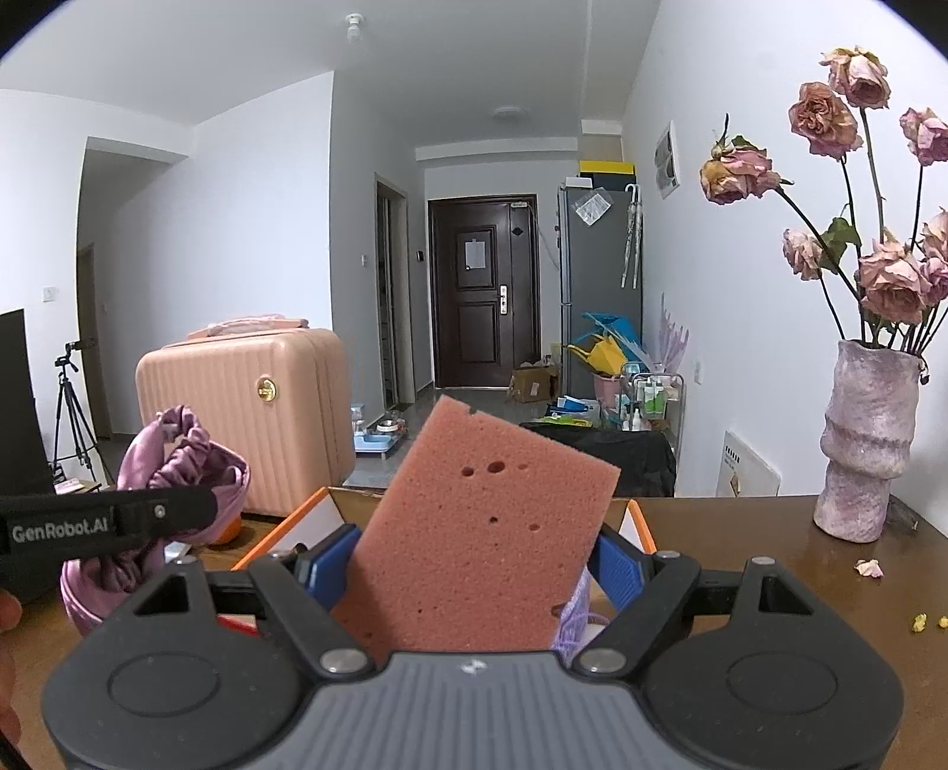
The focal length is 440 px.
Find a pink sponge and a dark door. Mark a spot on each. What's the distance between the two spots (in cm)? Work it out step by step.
Pink sponge: pixel (483, 522), depth ≈ 12.5 cm
Dark door: pixel (483, 302), depth ≈ 456.9 cm
Difference across the image ≈ 135.7 cm
Depth difference = 456.9 - 12.5 = 444.4 cm
Distance = √(difference across the image² + depth difference²) = √(135.7² + 444.4²) = 464.7 cm
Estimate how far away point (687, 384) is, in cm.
180.3
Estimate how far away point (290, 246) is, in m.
2.50
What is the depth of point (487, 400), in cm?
429.0
